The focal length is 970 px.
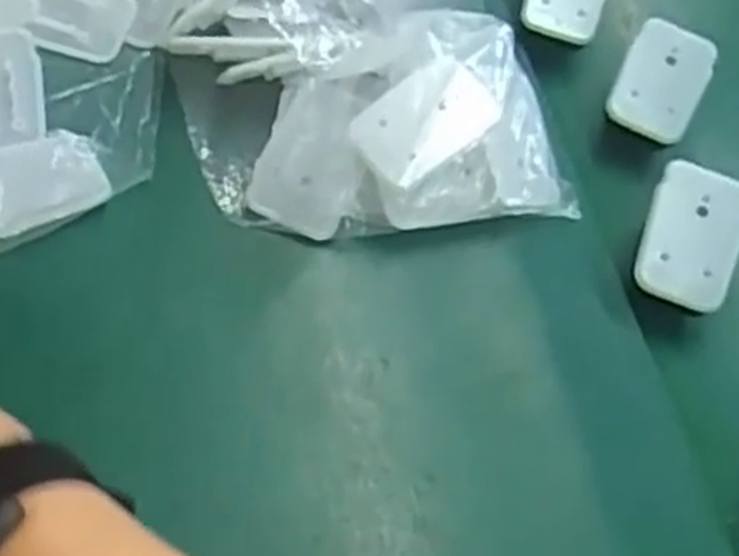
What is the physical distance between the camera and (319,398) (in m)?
0.38

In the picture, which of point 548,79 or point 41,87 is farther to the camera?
point 548,79

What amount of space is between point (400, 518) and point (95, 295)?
157 millimetres

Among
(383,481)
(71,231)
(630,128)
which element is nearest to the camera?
(383,481)

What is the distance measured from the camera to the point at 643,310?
443mm

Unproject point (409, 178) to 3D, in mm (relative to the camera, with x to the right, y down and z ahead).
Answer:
(18, -44, 426)

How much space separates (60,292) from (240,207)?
86mm

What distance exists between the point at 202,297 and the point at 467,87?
0.15m

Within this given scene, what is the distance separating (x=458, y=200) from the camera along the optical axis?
435mm

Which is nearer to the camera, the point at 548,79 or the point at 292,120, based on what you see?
the point at 292,120

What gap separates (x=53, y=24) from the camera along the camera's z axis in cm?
45.5

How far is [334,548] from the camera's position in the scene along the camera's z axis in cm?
35.2

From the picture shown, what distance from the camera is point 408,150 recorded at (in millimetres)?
425

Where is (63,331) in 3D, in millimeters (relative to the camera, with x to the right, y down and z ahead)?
(-126, 22, 396)

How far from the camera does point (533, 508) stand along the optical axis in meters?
0.37

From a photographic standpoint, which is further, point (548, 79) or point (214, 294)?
point (548, 79)

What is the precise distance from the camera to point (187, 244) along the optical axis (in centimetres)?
42.1

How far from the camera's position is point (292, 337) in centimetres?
40.2

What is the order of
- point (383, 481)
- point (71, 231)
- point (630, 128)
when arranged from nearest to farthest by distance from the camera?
point (383, 481) < point (71, 231) < point (630, 128)

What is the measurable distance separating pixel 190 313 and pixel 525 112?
0.18 meters

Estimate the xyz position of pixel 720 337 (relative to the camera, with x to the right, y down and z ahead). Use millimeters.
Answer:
(161, 27, 448)

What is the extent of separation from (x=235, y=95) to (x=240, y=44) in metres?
0.04

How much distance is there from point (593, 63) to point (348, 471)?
0.28 meters
